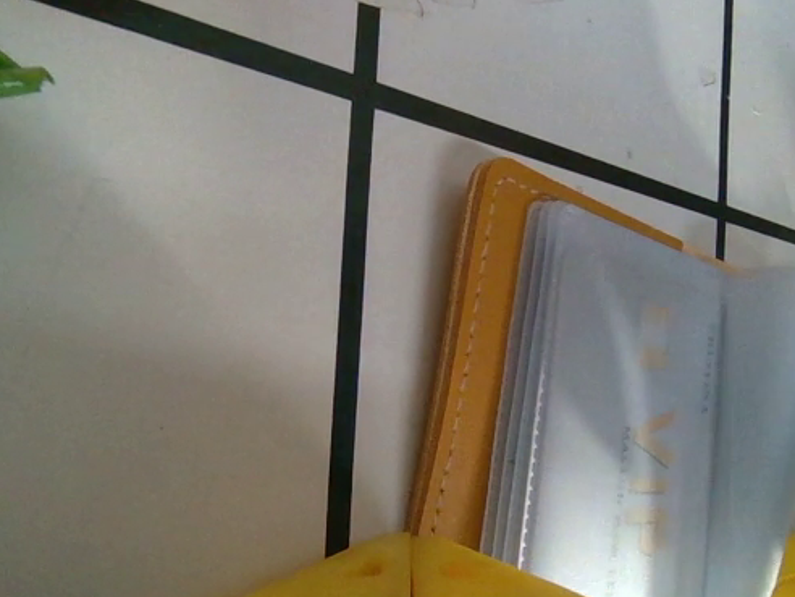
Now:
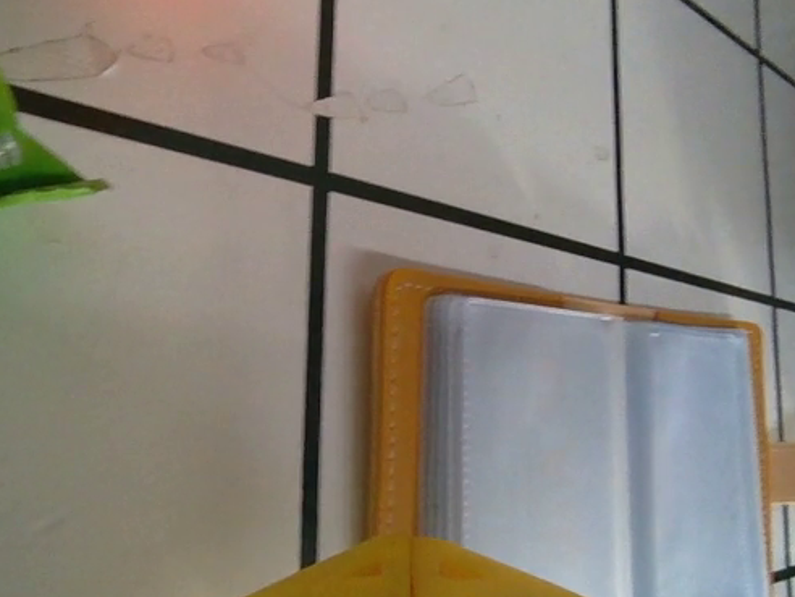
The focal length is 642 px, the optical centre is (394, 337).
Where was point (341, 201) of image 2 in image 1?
[390, 123]
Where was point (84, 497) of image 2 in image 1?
[35, 519]
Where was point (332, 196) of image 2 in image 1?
[377, 116]
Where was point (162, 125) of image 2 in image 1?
[147, 2]
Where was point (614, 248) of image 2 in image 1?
[713, 196]
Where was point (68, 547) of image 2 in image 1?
[12, 587]
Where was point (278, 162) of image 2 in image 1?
[307, 65]
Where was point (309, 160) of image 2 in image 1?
[348, 65]
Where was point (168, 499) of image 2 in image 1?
[152, 517]
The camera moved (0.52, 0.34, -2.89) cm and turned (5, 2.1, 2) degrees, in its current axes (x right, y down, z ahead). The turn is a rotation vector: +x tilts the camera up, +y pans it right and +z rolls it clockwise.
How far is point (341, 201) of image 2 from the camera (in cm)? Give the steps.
Same point in image 1: (390, 123)
Lens distortion: small
Without the rotation = (390, 123) rotated by (-5, -2.1, -2) degrees = (360, 184)
Parallax in x = 360 − 341 = 19 px
Pixels from centre = 360 − 394 = -34 px
Depth = (focal length × move right − pixels from centre × move ahead) / parallax = (642 × 0.52 − (-34) × (-2.89)) / 19 = (333.84 − 98.26) / 19 = 235.58 / 19 = 12.4 cm
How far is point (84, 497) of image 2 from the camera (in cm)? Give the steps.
Same point in image 1: (35, 519)
Lens distortion: small
Without the rotation = (35, 519) rotated by (-5, -2.1, -2) degrees = (0, 600)
Parallax in y = 600 − 497 = 103 px
Pixels from centre = 600 − 337 = 263 px
Depth = (focal length × move down − pixels from centre × move ahead) / parallax = (642 × 0.34 − 263 × (-2.89)) / 103 = (218.28 − (-760.07)) / 103 = 978.35 / 103 = 9.5 cm
